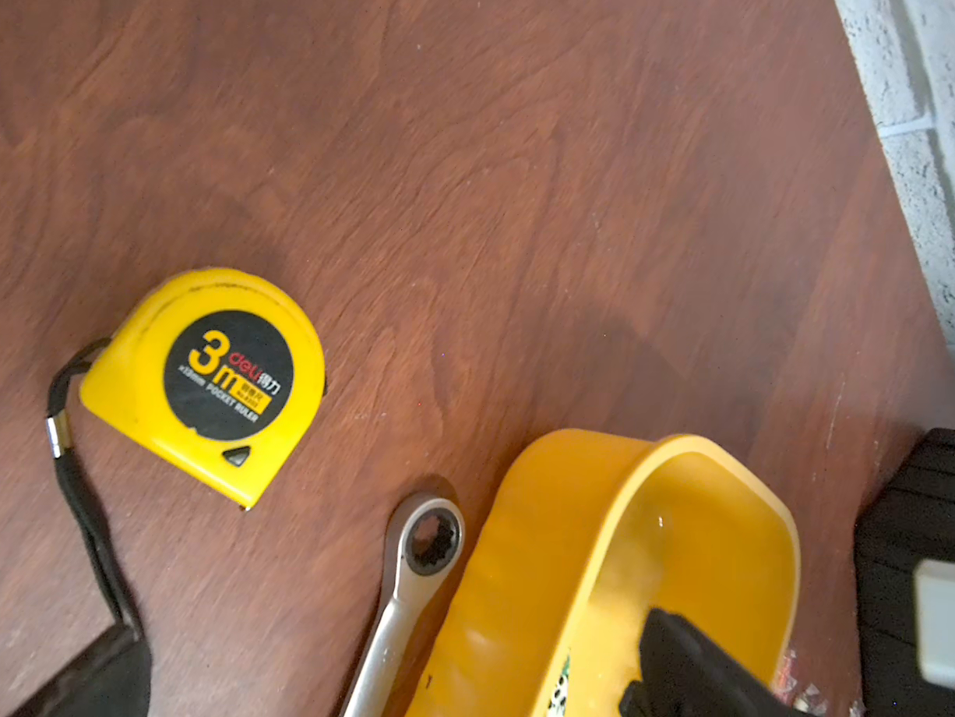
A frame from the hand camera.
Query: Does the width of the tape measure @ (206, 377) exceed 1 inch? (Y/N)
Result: Y
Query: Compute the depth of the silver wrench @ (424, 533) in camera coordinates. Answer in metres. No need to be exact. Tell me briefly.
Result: The range from the camera to the silver wrench @ (424, 533) is 0.21 metres.
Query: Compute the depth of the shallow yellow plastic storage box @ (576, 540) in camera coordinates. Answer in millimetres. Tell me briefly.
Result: The shallow yellow plastic storage box @ (576, 540) lies at roughly 172 millimetres from the camera.
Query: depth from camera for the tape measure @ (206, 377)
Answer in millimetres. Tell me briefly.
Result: The tape measure @ (206, 377) lies at roughly 142 millimetres from the camera.
